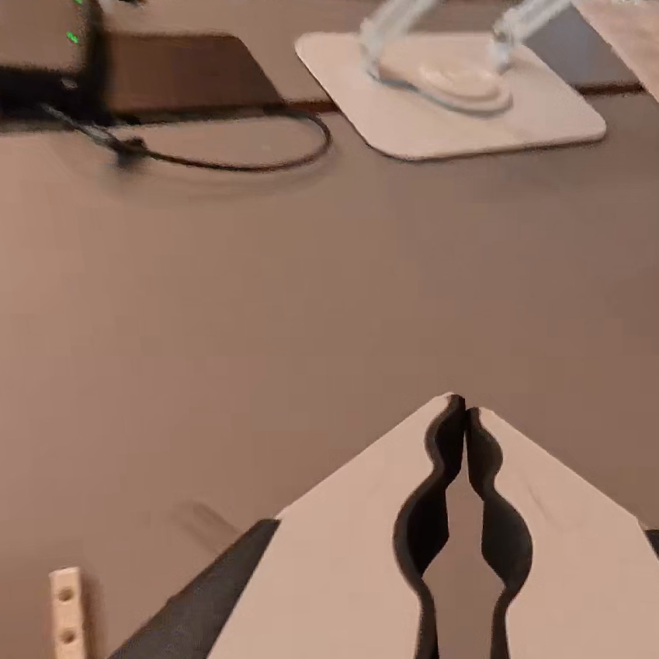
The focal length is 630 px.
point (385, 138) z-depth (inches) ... 19.3
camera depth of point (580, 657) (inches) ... 2.5
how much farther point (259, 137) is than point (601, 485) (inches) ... 7.5
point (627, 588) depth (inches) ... 2.8
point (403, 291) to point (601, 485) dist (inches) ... 6.4
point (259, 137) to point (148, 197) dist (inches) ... 3.9
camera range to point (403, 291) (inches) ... 15.0
